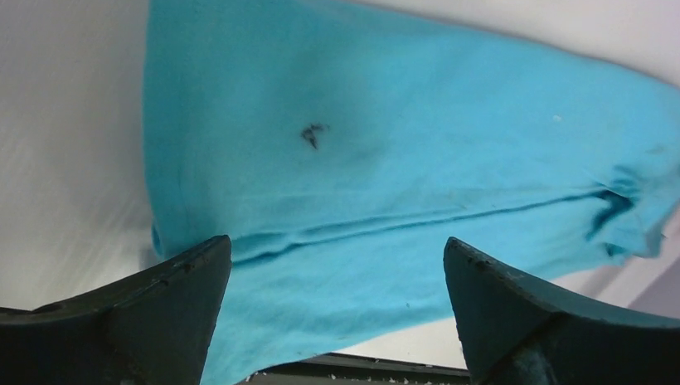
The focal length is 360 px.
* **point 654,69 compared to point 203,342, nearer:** point 203,342
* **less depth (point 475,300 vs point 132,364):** point 132,364
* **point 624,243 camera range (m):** 0.407
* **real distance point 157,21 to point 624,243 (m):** 0.499
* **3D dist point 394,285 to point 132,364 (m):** 0.192
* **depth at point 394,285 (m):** 0.249
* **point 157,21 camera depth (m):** 0.109
